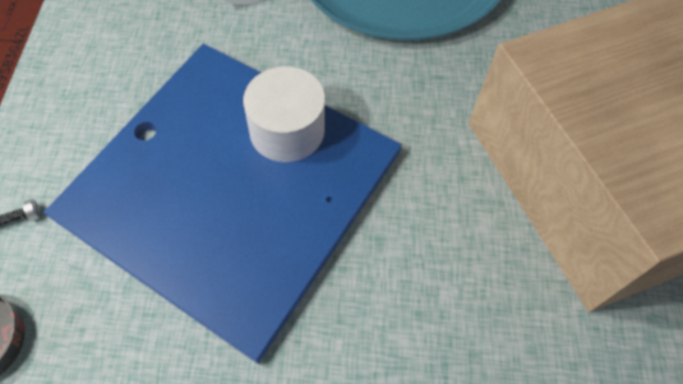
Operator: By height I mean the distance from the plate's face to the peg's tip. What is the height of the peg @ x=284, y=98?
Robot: 4 centimetres
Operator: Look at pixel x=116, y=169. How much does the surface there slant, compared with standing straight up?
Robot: 90 deg
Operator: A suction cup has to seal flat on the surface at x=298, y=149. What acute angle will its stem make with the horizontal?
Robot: 0 deg
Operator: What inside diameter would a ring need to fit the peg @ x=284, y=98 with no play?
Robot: 5 centimetres
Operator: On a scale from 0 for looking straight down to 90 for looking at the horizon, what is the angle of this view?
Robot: 27 deg
